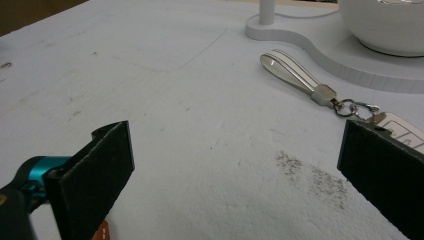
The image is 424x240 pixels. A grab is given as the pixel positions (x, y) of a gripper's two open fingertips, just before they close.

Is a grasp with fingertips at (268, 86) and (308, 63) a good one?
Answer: Yes

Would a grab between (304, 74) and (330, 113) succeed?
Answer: No

